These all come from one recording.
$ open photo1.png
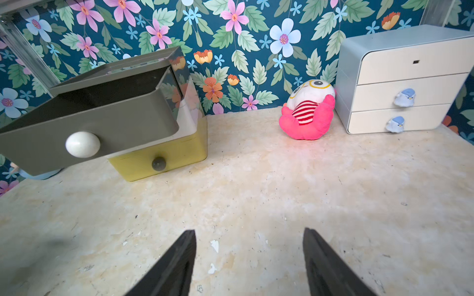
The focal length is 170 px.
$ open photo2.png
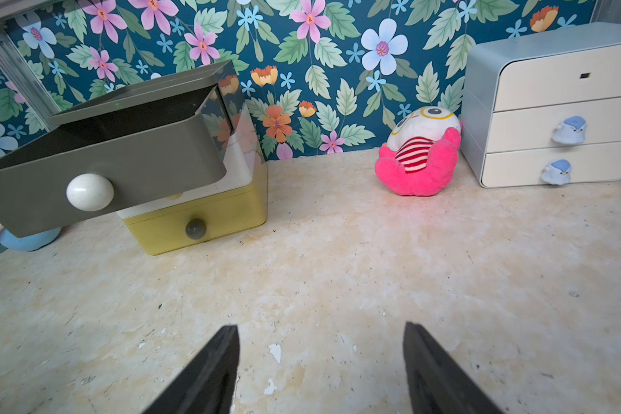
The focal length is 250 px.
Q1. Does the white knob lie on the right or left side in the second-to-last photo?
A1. left

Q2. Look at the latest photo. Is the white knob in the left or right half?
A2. left

